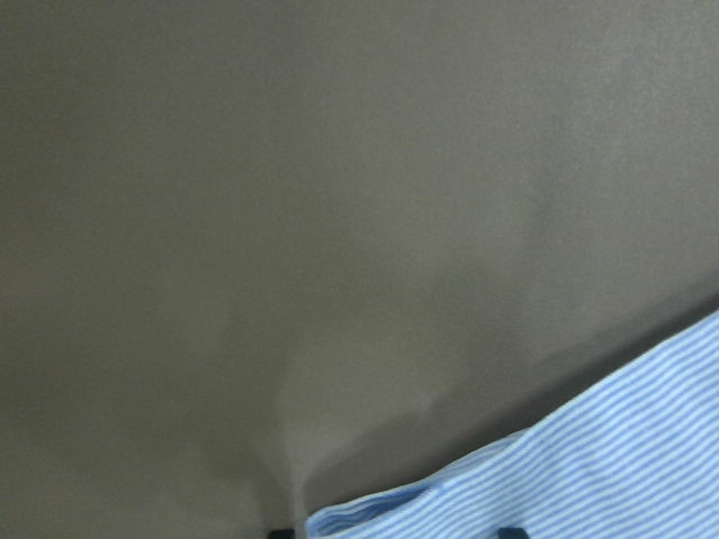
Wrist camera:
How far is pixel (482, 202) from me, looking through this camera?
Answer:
6.3 in.
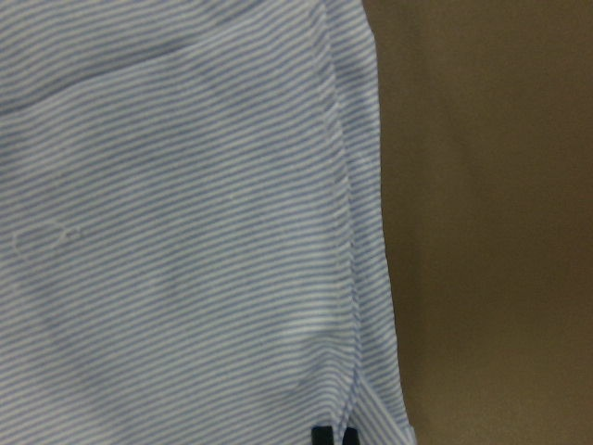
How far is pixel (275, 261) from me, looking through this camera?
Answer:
5.8 in.
